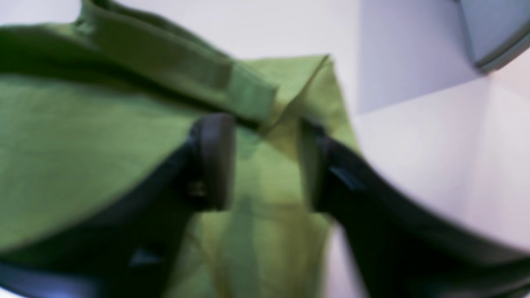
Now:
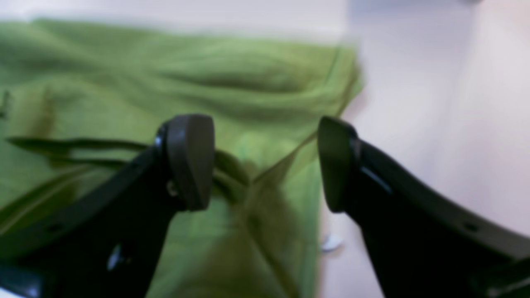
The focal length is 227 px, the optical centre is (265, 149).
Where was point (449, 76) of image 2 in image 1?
[456, 164]
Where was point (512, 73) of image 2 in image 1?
[518, 156]
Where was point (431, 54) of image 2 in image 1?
[435, 142]
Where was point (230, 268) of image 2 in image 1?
out of view
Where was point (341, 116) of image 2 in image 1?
hidden
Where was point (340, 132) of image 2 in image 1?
on the gripper
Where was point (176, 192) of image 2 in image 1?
on the gripper
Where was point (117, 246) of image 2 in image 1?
on the gripper
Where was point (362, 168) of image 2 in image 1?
on the gripper
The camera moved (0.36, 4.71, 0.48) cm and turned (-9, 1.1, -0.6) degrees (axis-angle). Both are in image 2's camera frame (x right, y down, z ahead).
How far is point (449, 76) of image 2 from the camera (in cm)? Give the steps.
Same point in image 1: (456, 164)
Lens distortion: small
Without the rotation = (456, 164) rotated by (9, -1.1, 0.6) degrees = (449, 130)
Disparity in y = 130 − 76 = 54 px
Pixels from centre = 130 − 149 = -19 px
Depth = (focal length × move down − pixels from centre × move ahead) ÷ disparity = (227 × 4.71 − (-19) × 0.48) ÷ 54 = (1069.17 − (-9.12)) ÷ 54 = 1078.29 ÷ 54 = 20.0 cm
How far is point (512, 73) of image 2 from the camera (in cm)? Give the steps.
Same point in image 1: (518, 156)
Lens distortion: too large to triangulate
Estimated depth ≈ 21.0 cm
